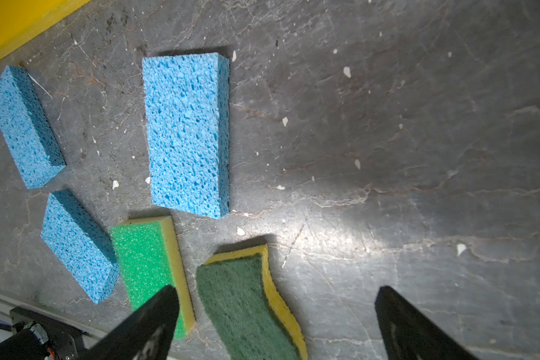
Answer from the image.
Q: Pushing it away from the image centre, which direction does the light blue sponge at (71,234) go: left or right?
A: left
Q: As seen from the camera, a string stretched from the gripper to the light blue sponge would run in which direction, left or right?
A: left
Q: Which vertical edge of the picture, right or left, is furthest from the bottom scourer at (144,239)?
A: right
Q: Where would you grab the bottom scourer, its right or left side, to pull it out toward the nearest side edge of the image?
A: left
